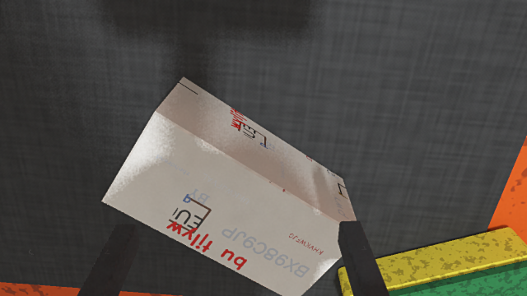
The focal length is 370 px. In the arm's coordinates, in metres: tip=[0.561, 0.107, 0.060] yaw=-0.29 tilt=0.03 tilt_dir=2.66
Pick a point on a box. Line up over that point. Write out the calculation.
Box: pixel (233, 192)
Going straight down, the gripper lands at: (243, 197)
Gap right in the image ≈ -0.004 m
Gap up in the image ≈ 0.002 m
Image right, in the arm's axes = (cos(yaw), sin(yaw)) = (cos(-0.29), sin(-0.29)) = (0.958, -0.286)
Image up, in the arm's axes = (-sin(yaw), cos(yaw)) = (0.286, 0.958)
Move = gap right * image right + gap up * image up = -0.004 * (0.958, -0.286) + 0.002 * (0.286, 0.958) = (-0.003, 0.003) m
Goal = tip + move = (0.561, 0.107) + (-0.003, 0.003) = (0.558, 0.110) m
Length of the move = sqrt((-0.003)^2 + 0.003^2) = 0.004 m
Lined up to begin with (within 0.02 m)? 0.004 < 0.02, so yes
